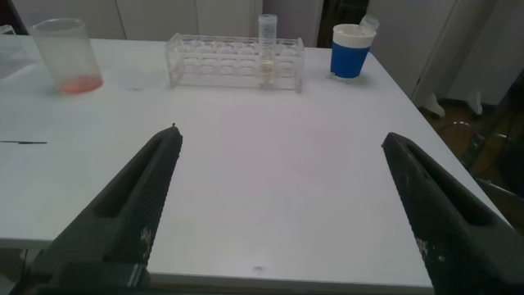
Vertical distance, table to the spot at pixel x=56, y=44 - 3 in.
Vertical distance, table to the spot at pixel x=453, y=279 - 6 in.
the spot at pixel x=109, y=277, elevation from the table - 7 in.
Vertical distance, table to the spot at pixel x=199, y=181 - 0 in.
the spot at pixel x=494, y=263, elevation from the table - 7 in.
